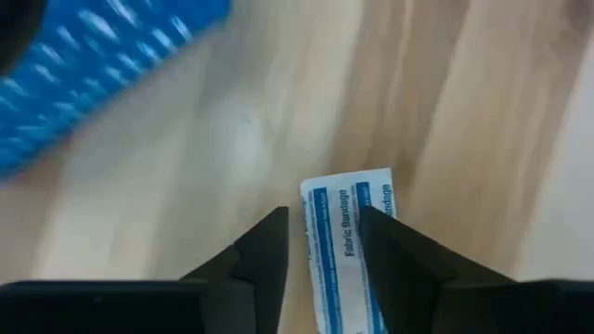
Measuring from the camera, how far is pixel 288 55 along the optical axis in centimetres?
11.5

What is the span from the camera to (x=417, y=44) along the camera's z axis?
111mm

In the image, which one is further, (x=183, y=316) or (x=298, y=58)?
(x=298, y=58)

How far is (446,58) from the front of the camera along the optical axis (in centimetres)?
11.0

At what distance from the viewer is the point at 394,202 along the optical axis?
0.365 feet

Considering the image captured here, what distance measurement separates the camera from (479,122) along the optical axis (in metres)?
0.109

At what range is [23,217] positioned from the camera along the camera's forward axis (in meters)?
0.123

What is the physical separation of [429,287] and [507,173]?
0.071m

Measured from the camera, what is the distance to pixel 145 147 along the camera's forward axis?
11.9cm

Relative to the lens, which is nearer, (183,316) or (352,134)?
(183,316)

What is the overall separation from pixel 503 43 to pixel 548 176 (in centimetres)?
5.1

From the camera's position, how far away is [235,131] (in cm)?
11.6

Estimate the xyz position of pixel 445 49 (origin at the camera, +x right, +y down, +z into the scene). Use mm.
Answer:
(54, -44, 110)

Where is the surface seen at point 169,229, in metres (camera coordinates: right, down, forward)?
(-0.051, 0.024, 0.118)

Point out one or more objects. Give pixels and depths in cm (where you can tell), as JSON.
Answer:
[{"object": "strip", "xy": [345, 243], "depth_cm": 11.2}, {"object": "blue plastic mesh basket", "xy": [83, 64]}]

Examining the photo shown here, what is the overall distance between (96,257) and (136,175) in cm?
3.8

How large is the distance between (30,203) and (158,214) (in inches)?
2.20
